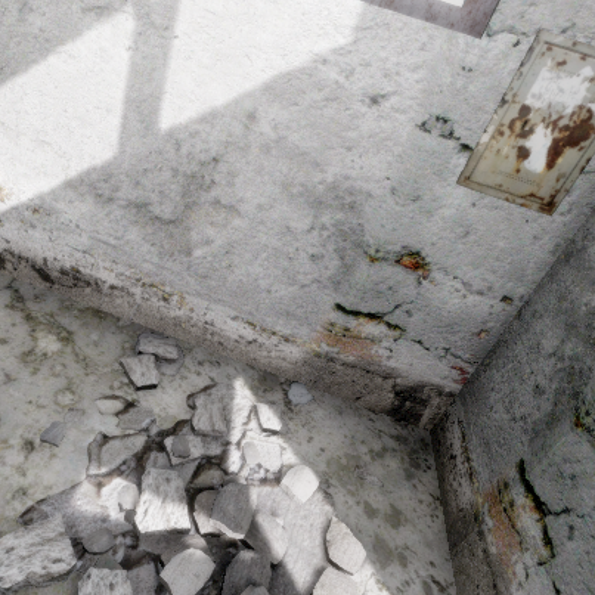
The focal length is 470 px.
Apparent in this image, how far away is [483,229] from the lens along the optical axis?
3.07 metres

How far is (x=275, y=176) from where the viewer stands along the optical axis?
3010 mm

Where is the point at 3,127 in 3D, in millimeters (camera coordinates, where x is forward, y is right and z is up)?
(3005, -2052, 1186)

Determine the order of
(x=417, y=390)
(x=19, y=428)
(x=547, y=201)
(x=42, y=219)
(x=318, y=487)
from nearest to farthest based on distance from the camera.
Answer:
(x=19, y=428), (x=547, y=201), (x=318, y=487), (x=42, y=219), (x=417, y=390)

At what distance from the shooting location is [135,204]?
3.21 metres

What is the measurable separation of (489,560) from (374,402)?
1338mm

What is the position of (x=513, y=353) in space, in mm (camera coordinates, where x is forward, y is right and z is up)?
(3216, 1333, -345)

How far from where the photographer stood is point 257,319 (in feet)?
11.8

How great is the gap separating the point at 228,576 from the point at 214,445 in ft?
2.70

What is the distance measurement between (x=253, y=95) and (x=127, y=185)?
3.54 feet

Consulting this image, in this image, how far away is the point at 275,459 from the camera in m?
3.17

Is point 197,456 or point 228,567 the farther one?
point 197,456

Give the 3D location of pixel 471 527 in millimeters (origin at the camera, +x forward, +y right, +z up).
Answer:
(3002, 994, -1343)

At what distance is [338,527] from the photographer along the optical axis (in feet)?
9.49

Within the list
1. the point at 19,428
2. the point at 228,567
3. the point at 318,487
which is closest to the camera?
the point at 228,567

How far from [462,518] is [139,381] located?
2230 millimetres

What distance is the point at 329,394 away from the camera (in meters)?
3.89

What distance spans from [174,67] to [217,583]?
287cm

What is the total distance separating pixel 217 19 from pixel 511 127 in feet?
5.71

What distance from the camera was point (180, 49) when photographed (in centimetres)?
266

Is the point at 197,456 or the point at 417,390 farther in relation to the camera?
the point at 417,390

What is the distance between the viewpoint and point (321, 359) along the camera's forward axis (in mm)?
3725

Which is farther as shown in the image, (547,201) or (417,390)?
(417,390)
